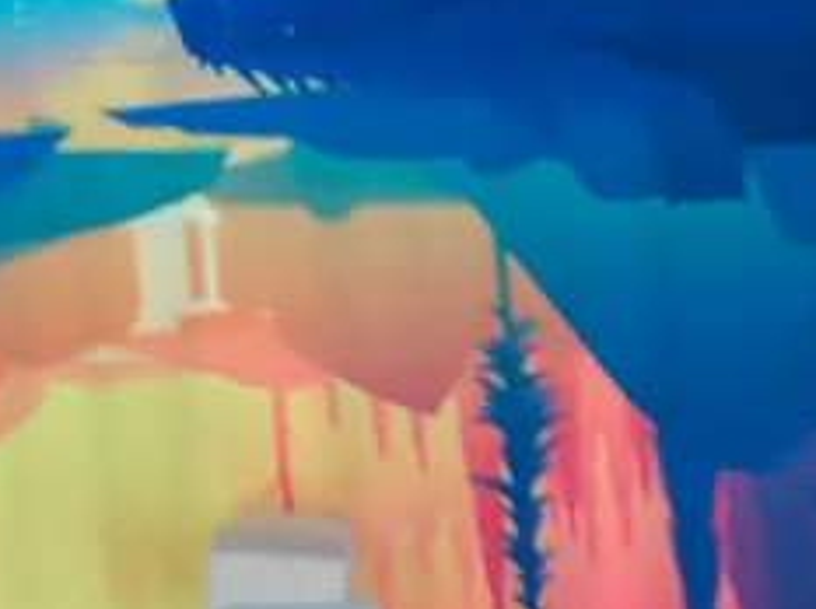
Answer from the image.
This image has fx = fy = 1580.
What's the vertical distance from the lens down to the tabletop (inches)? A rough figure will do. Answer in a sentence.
The camera is at 15 inches.

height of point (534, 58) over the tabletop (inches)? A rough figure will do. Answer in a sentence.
It's 0 inches up.

